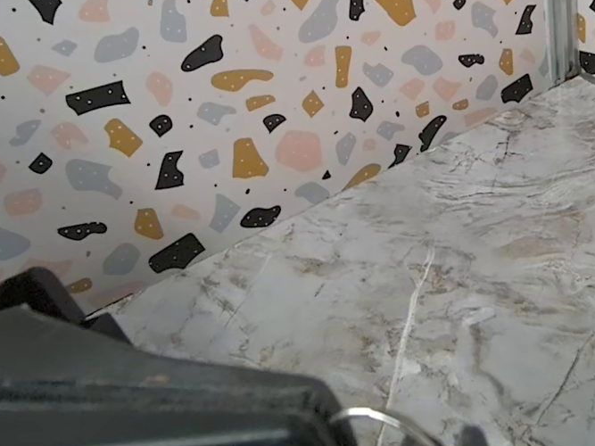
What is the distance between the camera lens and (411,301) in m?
0.556

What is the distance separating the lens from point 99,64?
0.653 m

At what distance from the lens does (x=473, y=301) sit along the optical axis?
1.746ft

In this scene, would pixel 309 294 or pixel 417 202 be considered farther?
pixel 417 202

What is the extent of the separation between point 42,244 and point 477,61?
551mm

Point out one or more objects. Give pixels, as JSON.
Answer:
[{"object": "thin wire ring", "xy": [383, 417]}]

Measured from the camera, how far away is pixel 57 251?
72.6 cm

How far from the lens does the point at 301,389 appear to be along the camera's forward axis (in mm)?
102

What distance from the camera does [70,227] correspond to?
71.8cm

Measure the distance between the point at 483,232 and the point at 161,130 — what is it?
363mm

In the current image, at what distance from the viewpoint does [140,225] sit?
74.2 cm

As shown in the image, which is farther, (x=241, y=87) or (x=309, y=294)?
(x=241, y=87)

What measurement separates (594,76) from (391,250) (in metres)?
0.429

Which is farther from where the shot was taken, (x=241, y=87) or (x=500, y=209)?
(x=241, y=87)

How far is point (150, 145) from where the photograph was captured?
705 millimetres

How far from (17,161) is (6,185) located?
0.025 metres

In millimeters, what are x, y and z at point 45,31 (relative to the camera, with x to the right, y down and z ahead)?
(-232, -175, 625)

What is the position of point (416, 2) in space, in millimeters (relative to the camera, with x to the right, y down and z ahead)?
(148, -260, 719)
